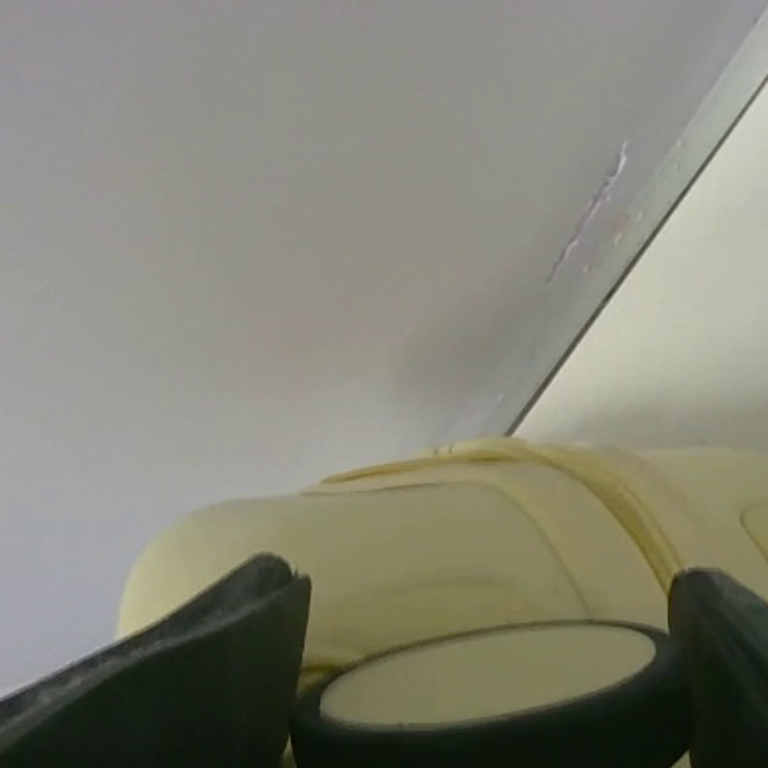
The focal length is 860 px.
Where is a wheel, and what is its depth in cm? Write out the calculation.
Location: (493, 727)
Opposite edges: (294, 756), (687, 703)
Size in the image = sqrt((687 - 294)**2 + (756 - 703)**2) = 397 px
Actual size ~ 5.1 cm
Distance from the camera = focal length * actual size / size in the image = 860 * 5.1 / 397 = 11.0 cm
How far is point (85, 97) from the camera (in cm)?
29.0
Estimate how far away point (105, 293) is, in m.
0.385
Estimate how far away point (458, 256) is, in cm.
42.9
